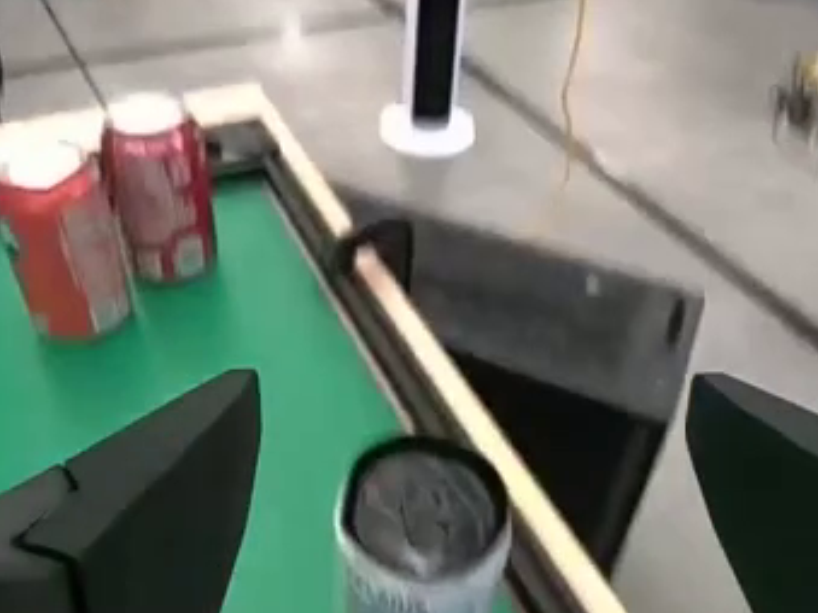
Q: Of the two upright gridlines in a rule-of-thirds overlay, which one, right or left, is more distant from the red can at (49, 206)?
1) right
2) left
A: 1)
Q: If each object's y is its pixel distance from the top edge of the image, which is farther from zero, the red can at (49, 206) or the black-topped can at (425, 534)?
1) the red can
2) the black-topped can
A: 2)
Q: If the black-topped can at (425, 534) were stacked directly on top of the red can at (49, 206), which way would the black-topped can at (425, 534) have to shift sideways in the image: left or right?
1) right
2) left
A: 2)
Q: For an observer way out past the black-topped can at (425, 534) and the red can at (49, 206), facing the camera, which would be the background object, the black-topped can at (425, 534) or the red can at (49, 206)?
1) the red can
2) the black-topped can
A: 2)
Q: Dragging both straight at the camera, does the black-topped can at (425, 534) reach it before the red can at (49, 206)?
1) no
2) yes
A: 2)
